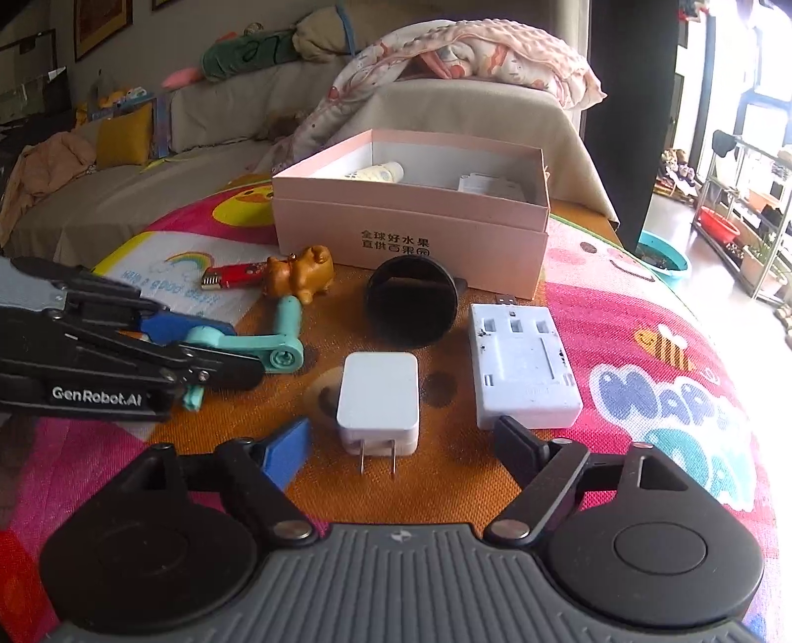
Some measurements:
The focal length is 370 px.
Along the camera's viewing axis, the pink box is 0.237 meters out.
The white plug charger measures 0.034 meters across.
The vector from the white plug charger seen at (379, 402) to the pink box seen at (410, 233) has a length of 0.128 meters.
